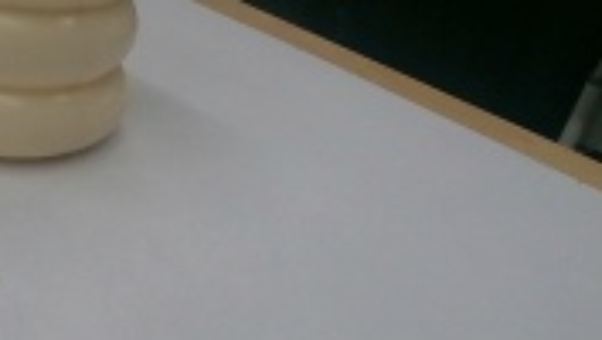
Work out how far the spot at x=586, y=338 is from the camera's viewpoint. I'd say 30.1 centimetres.
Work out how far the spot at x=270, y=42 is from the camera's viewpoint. I'd say 51.8 centimetres.
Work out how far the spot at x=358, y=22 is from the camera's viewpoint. I'd say 174.9 centimetres.
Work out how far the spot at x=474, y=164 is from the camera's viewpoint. I'd say 42.3 centimetres.
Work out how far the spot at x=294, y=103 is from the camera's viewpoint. I'd say 43.7 centimetres.
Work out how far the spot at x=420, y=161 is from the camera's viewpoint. I'd say 40.8 centimetres.
